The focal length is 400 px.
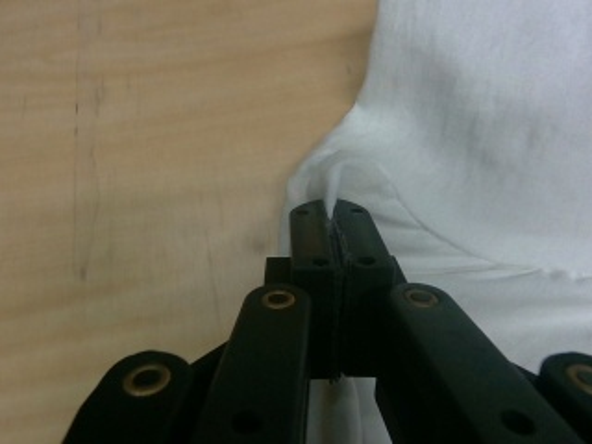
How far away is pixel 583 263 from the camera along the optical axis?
0.099 m

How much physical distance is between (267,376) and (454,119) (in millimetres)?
101

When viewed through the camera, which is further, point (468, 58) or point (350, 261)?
point (468, 58)

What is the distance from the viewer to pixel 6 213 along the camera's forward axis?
132mm

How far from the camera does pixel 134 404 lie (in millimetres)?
52

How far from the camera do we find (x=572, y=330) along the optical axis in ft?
0.299

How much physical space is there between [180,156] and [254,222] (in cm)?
3.6

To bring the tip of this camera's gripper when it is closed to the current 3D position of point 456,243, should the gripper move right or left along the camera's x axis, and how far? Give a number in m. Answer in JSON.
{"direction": "right", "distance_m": 0.034}

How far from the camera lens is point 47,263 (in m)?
0.123

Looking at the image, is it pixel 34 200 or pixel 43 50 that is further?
pixel 43 50

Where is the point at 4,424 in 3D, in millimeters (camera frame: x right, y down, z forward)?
(-79, 55, 106)

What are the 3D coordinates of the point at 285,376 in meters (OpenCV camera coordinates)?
(-0.001, 0.021, 0.055)

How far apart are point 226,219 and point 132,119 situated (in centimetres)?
5.5

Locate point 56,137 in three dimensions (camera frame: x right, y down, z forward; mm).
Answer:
(-86, -30, 142)

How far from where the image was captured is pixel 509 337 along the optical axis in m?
0.091

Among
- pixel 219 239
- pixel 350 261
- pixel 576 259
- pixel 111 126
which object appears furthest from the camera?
pixel 111 126

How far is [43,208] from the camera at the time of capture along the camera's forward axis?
131 mm

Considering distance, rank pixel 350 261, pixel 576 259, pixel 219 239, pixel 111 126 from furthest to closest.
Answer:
1. pixel 111 126
2. pixel 219 239
3. pixel 576 259
4. pixel 350 261

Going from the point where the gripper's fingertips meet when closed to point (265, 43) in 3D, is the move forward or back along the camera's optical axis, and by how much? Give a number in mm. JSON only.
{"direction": "forward", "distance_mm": 36}

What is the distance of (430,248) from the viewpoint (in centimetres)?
10.3

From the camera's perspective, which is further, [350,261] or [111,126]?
[111,126]

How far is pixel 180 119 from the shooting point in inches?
5.50

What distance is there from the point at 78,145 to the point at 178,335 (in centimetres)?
7.9

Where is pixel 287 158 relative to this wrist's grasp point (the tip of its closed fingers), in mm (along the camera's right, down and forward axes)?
(-10, -28, 15)

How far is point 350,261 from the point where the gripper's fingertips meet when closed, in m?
0.035

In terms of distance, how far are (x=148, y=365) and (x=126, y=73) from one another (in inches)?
5.02
